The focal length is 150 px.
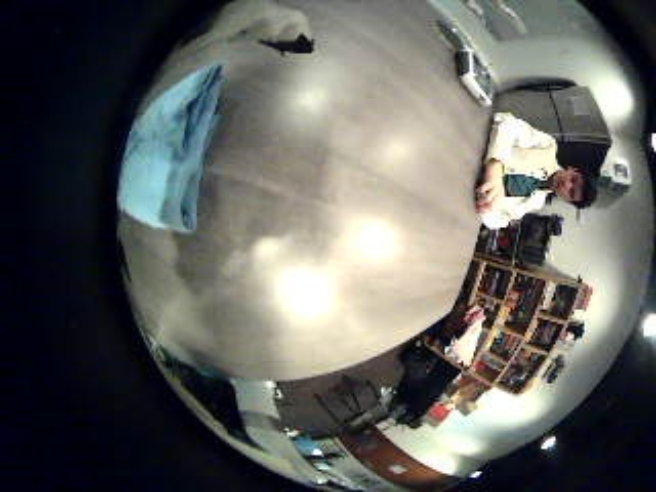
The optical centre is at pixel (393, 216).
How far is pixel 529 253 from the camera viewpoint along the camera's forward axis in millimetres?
1288

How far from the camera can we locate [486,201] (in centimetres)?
38.0

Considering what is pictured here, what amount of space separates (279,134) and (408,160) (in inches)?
7.37

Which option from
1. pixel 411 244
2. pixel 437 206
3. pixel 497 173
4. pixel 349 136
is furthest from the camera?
pixel 497 173

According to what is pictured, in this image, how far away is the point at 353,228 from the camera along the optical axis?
7.84 inches

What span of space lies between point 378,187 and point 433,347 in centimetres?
239.0

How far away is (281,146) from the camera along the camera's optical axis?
133 mm

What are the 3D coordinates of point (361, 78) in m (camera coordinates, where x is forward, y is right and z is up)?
(0.172, -0.045, 0.199)

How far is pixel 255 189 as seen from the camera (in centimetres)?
12.3

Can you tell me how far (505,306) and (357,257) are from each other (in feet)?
6.204

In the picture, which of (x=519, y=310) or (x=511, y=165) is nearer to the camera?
(x=511, y=165)

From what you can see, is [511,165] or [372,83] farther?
[511,165]

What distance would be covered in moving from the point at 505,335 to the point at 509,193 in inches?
67.64

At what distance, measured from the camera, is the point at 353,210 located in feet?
0.643

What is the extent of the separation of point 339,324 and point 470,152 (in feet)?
1.596

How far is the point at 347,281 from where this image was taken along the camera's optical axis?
0.660ft

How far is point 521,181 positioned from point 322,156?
2.842 feet

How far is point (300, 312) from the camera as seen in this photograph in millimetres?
162

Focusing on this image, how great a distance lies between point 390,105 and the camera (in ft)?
0.683

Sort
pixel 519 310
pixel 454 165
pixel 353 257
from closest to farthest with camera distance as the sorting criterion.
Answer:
pixel 353 257, pixel 454 165, pixel 519 310

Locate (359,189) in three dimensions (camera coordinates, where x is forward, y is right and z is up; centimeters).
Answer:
(19.8, -4.4, 3.5)

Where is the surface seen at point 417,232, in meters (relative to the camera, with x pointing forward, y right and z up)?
(0.276, 0.043, -0.029)

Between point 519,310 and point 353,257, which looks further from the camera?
point 519,310
